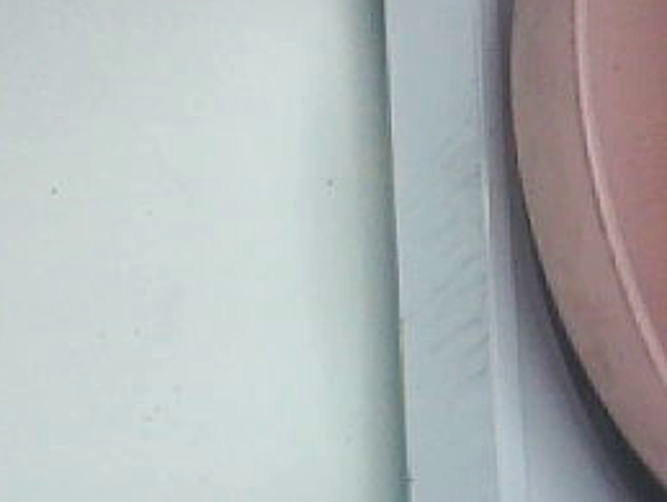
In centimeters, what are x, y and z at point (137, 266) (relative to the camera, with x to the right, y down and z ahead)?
(-3.9, 0.3, 26.1)

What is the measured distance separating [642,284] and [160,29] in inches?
4.53

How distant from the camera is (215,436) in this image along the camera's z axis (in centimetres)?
26.8

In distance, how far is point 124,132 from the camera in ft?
0.862

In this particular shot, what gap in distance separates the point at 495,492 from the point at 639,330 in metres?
0.047

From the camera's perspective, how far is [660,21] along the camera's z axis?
286mm

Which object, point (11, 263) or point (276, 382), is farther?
point (276, 382)

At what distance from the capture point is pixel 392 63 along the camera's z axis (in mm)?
274

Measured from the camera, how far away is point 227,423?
27.0cm

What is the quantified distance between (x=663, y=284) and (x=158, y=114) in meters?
0.114

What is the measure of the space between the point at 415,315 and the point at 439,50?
5.5 centimetres

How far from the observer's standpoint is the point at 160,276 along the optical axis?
26.4cm

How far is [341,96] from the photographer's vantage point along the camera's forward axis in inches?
11.67

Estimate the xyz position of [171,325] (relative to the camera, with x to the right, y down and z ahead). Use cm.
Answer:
(-3.3, 1.5, 26.4)

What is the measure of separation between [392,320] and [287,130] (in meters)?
0.051

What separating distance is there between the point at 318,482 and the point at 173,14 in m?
0.105

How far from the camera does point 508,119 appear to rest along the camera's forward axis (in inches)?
10.26

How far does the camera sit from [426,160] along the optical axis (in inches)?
10.40

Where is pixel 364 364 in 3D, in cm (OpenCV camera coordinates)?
(0.7, 2.6, 29.2)
